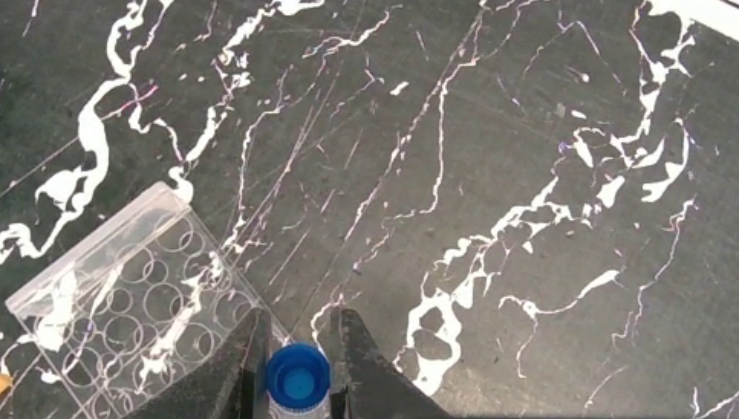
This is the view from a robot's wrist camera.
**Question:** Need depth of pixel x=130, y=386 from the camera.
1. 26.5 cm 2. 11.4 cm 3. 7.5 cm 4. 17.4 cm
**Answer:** 1

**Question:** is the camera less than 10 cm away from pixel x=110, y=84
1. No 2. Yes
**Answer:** 1

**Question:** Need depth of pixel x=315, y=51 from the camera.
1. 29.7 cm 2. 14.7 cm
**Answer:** 1

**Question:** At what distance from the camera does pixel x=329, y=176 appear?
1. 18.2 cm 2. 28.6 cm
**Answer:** 2

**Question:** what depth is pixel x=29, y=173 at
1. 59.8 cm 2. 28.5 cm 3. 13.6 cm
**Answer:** 2

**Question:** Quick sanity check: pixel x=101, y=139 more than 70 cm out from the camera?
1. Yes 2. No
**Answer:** 2

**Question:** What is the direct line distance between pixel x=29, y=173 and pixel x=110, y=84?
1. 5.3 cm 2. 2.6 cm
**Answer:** 1

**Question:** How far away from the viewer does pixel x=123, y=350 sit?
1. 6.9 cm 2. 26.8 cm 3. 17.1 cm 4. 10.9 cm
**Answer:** 2

